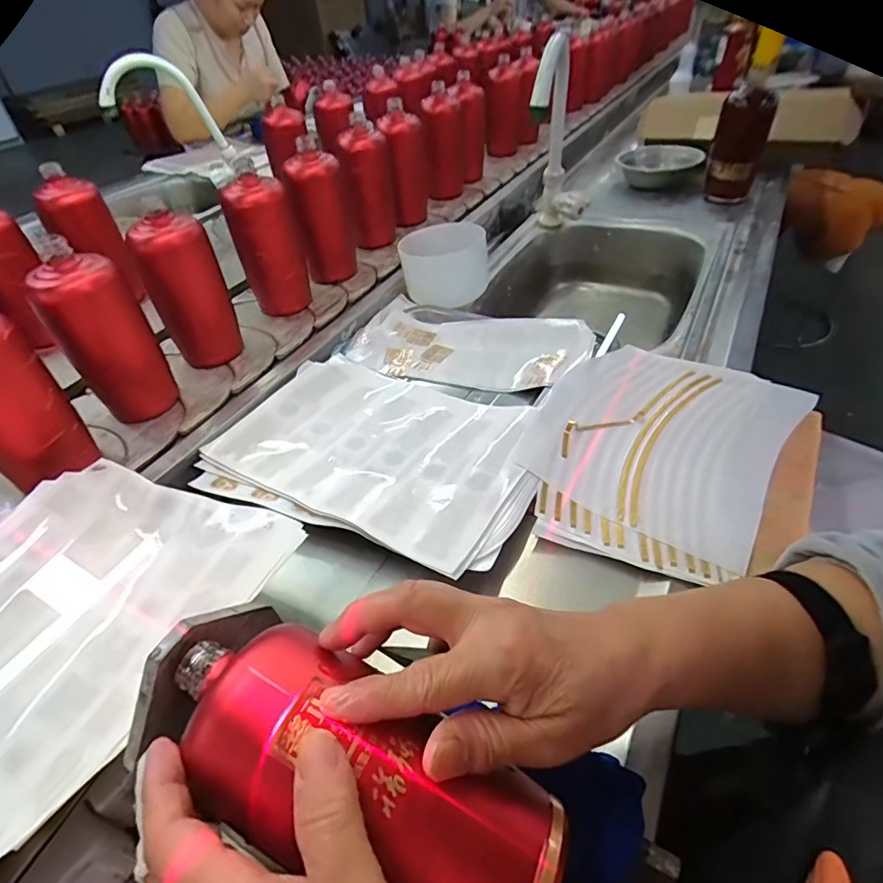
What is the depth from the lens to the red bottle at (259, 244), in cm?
70.4
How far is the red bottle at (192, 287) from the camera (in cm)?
61.0
